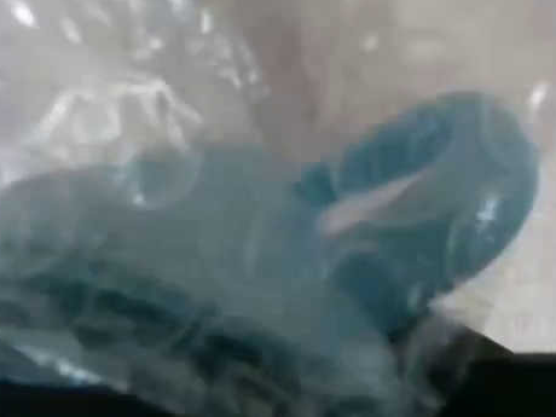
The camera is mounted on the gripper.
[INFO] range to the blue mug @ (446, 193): 15.3 cm
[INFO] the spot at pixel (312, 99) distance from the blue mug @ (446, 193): 6.5 cm
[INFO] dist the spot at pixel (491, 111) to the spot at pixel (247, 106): 9.3 cm
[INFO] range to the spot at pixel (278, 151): 15.7 cm
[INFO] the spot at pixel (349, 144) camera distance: 15.2 cm
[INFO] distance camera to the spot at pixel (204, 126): 15.8 cm
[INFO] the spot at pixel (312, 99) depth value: 14.8 cm
